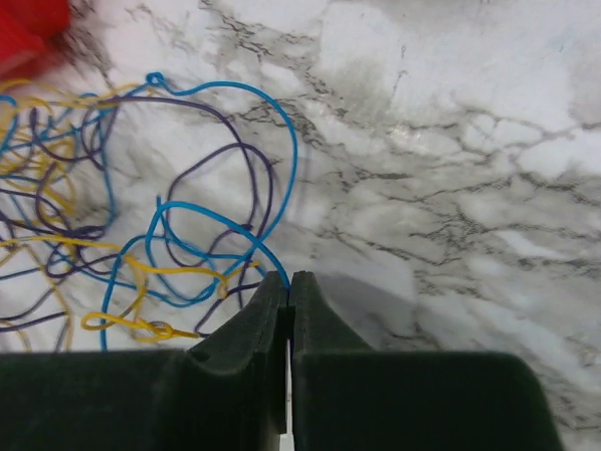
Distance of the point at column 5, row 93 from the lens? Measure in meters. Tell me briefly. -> The depth of the point at column 5, row 93 is 0.266 m.
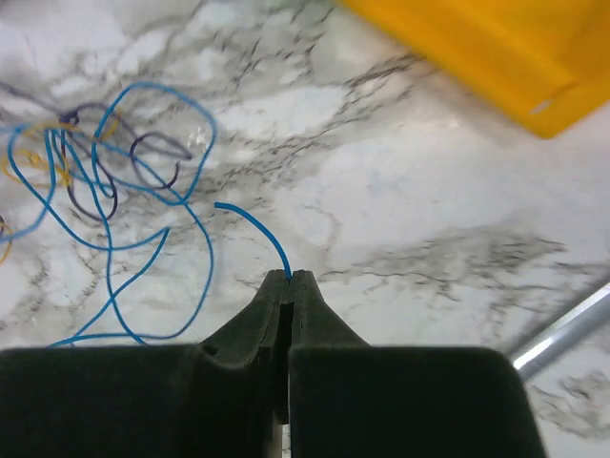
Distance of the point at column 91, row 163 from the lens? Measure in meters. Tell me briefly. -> The depth of the point at column 91, row 163 is 0.221 m.
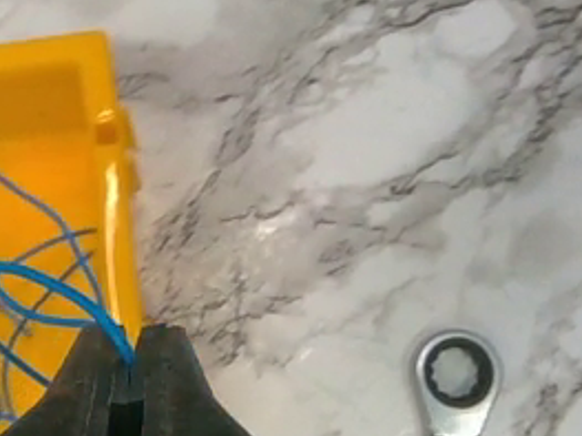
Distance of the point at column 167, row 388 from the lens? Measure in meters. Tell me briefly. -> The depth of the point at column 167, row 388 is 0.109 m.
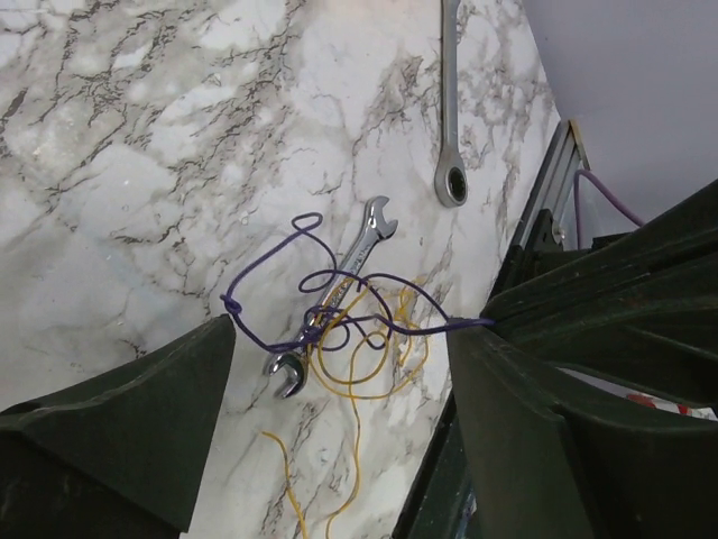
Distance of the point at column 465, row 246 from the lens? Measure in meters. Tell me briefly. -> The depth of the point at column 465, row 246 is 0.389 m.
